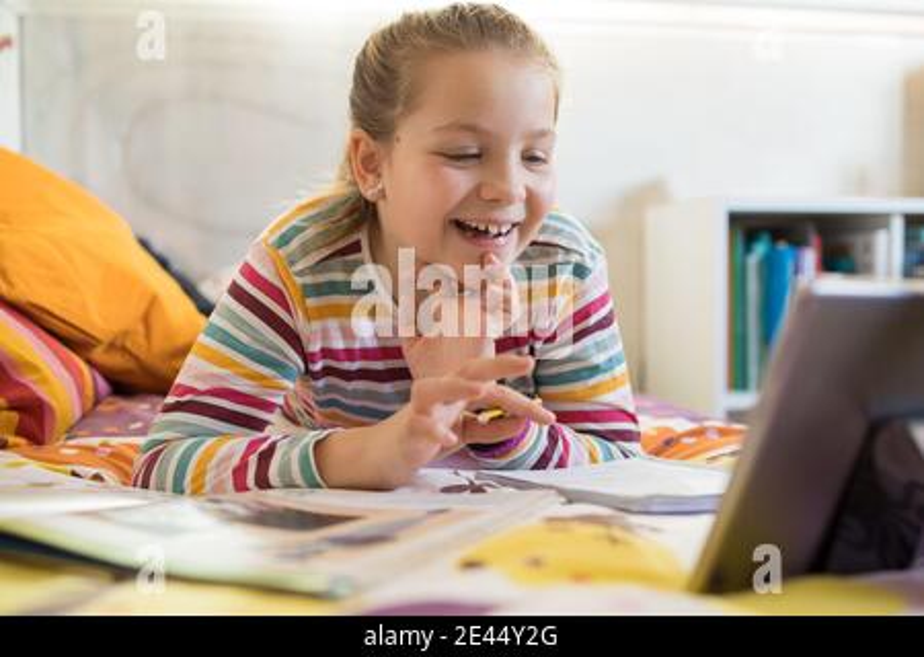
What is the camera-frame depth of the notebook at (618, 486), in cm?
69.1
